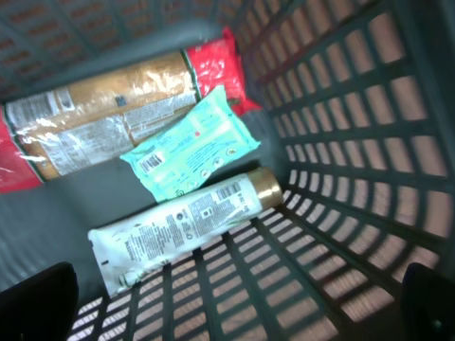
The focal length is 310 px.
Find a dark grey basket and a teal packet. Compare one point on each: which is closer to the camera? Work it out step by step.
Dark grey basket: pixel (388, 154), depth ≈ 20.2 cm
Teal packet: pixel (174, 160), depth ≈ 32.8 cm
Comparison: 20.2 < 32.8
Closer to the camera: dark grey basket
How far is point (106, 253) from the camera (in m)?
0.334
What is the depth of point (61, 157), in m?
0.308
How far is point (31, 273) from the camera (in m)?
0.338
